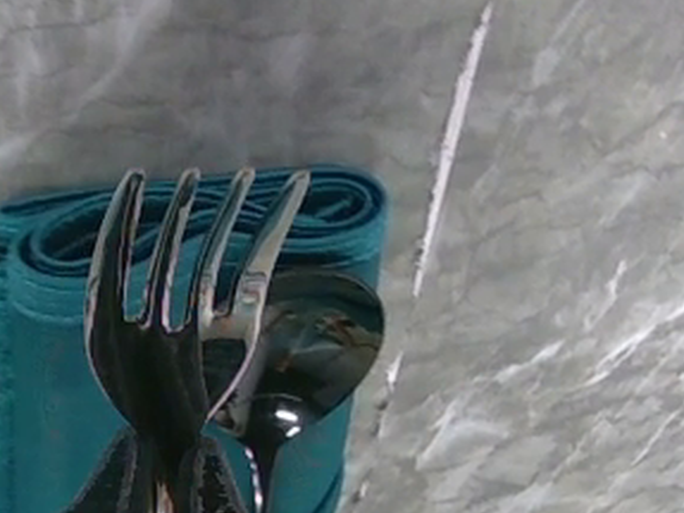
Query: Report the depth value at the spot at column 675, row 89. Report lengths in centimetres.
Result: 21.0 cm.
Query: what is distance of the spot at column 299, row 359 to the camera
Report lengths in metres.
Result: 0.162 m.
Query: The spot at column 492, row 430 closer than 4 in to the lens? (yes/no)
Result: No.
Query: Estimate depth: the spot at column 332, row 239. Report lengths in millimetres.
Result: 168 mm.
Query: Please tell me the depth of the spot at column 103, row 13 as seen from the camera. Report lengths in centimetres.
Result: 15.4 cm.
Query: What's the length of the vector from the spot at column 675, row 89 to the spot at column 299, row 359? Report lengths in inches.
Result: 4.1 in.
